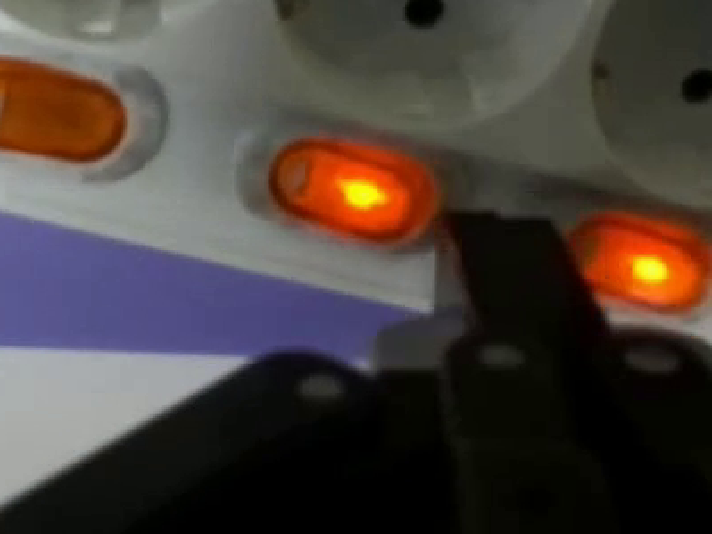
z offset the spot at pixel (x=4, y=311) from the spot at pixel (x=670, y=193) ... 39mm
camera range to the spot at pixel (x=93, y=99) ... 164mm
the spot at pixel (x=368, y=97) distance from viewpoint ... 170mm
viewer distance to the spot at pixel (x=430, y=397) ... 132mm
